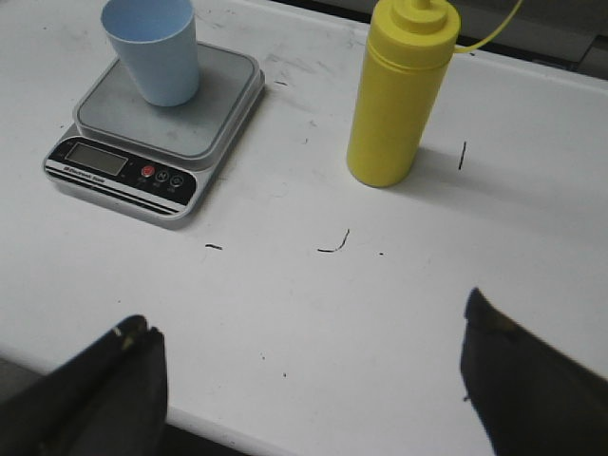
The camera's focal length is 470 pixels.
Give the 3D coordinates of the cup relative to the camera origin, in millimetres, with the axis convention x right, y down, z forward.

-135, -165, 423

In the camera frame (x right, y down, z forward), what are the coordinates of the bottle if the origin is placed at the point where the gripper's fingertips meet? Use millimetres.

72, -154, 200

